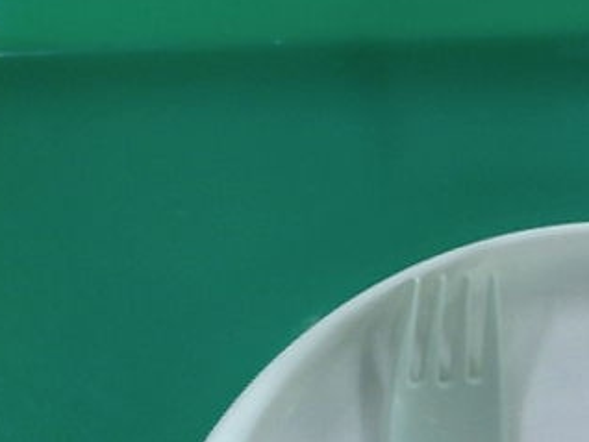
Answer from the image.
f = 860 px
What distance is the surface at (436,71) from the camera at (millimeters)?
About 179 millimeters
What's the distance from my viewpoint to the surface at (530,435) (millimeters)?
About 172 millimeters
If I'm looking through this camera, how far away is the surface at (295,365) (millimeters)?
About 171 millimeters
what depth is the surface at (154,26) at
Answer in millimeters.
About 175 millimeters
